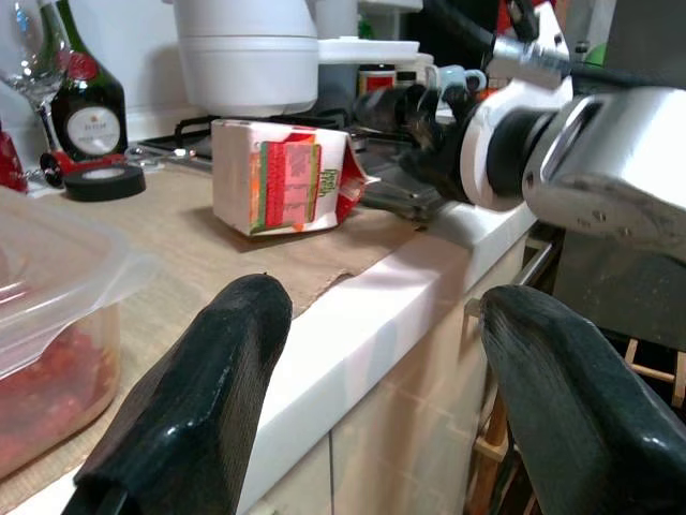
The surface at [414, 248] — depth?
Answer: 29.6 centimeters.
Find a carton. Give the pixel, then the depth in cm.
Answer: [281, 175], 27.6 centimeters
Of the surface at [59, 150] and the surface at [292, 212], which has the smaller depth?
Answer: The surface at [292, 212].
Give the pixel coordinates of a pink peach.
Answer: Not in frame.
